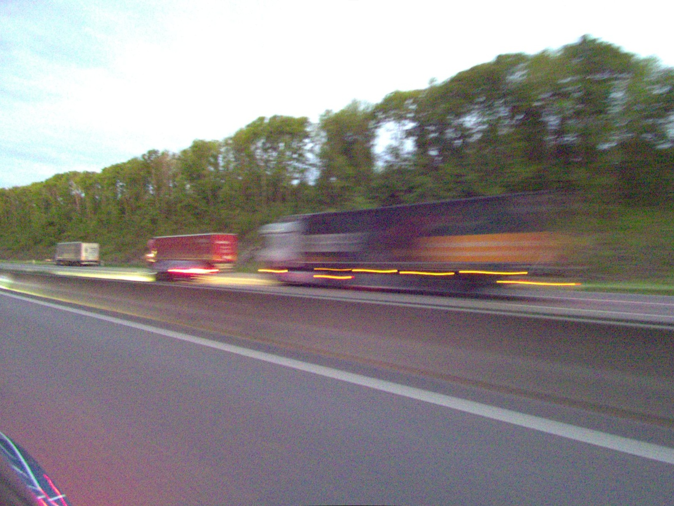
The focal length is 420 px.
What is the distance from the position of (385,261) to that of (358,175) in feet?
195

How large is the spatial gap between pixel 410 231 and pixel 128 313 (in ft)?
38.4

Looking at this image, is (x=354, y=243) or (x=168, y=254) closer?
(x=354, y=243)

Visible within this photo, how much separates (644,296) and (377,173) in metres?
57.5

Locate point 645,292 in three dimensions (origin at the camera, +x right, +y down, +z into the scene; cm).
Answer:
(1432, 178, 1884)

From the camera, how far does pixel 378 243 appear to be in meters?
19.9

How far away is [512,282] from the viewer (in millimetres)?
15702

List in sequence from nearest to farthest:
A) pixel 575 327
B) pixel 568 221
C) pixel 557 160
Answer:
pixel 575 327 < pixel 568 221 < pixel 557 160

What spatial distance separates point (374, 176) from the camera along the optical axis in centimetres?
6990

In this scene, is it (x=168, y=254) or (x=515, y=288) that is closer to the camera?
(x=515, y=288)

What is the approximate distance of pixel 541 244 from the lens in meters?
14.9

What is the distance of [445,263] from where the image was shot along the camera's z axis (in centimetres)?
1754

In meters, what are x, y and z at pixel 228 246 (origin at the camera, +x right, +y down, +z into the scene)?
(-11.35, -0.68, 45.00)

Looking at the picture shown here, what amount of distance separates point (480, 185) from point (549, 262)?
42473 mm

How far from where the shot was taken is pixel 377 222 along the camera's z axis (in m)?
20.1

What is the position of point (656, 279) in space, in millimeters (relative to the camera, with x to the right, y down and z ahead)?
(17442, 1395, 22173)

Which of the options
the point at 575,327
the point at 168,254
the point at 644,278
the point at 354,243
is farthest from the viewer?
the point at 168,254

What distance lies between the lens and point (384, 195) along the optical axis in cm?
7001

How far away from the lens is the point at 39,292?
1742cm

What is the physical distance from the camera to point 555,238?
14.6 m

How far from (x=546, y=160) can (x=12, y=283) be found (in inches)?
2257

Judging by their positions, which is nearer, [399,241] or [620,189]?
[399,241]

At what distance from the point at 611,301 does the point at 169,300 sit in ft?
49.7
